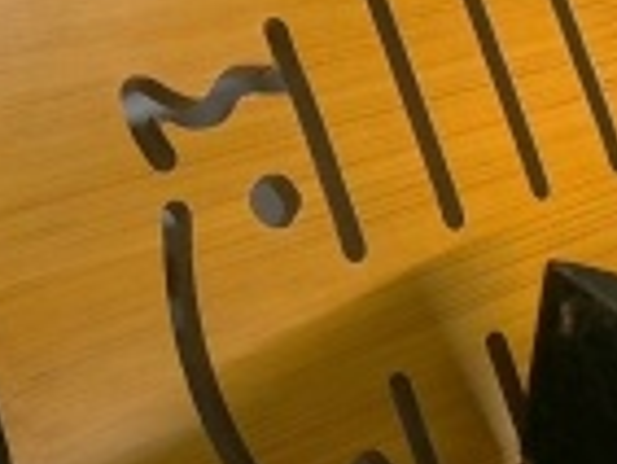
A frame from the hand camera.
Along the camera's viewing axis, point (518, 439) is 10 cm out.
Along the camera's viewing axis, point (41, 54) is 9 cm out.
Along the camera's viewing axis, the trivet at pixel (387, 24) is 11 cm out.
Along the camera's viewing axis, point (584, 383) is 9 cm out.
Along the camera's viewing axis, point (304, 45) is 10 cm out.
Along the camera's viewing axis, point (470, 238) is 11 cm out.
